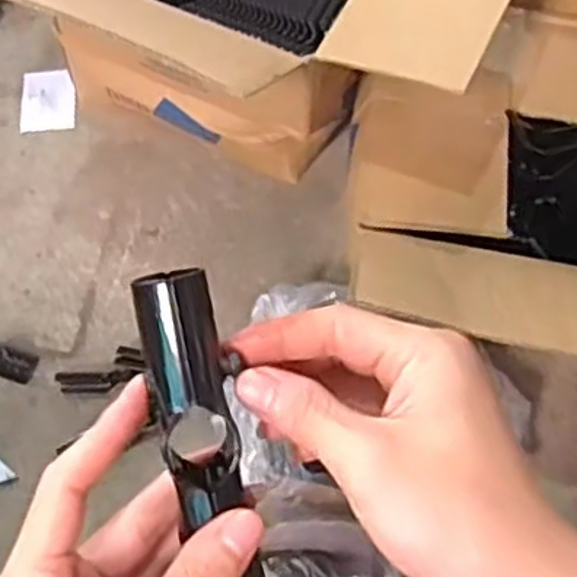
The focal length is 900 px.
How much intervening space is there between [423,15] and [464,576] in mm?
603

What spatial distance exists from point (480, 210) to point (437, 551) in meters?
0.554

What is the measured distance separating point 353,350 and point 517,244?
1.637 feet

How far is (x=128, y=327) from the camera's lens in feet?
3.056

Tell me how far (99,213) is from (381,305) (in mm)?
416

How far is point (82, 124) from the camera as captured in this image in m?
1.061

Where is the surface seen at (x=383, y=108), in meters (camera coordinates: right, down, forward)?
(0.093, -0.177, 0.876)

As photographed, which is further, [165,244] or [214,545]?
[165,244]

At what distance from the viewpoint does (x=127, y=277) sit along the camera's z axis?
3.135 ft

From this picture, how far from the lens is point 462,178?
0.839 m

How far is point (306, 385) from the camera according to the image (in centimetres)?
34.9

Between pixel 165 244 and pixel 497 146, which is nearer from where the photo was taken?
pixel 497 146

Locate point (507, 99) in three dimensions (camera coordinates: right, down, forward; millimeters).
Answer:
(221, -192, 917)

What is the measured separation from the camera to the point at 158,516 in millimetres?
367

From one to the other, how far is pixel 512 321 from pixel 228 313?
314 mm

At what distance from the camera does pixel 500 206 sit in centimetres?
84.0

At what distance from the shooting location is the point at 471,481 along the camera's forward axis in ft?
1.039

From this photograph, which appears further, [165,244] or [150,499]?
[165,244]

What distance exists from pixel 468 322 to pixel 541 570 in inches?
16.88

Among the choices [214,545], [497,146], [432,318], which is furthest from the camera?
[497,146]

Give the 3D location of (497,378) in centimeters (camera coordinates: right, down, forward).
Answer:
(19.0, 8.0, 85.3)

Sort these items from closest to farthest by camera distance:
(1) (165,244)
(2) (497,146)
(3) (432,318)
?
(3) (432,318)
(2) (497,146)
(1) (165,244)

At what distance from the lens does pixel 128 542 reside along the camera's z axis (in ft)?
1.178
